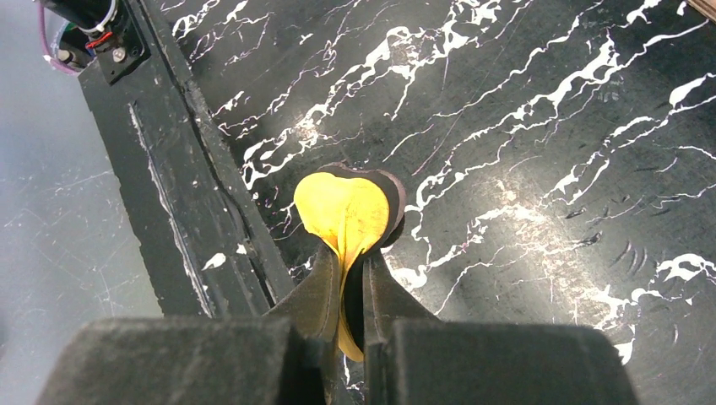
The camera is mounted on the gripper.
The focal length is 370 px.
Q: Distance of pixel (229,236) from the lens in cm?
A: 37.4 centimetres.
Q: What's the range from the camera to pixel (170,84) in cm?
A: 43.1 centimetres.
Q: depth of pixel (28,278)
I need it in cm.
A: 46.4 centimetres.
Q: Which of these is closer to the viewer: pixel (301,48) or pixel (138,136)?
A: Pixel (301,48).
Q: Measure the straight-line distance from pixel (170,84) to pixel (51,362). I need it in cm.
A: 35.7 centimetres.
Q: Do you think pixel (499,252) or pixel (51,362) is closer to the camera?
A: Pixel (499,252).
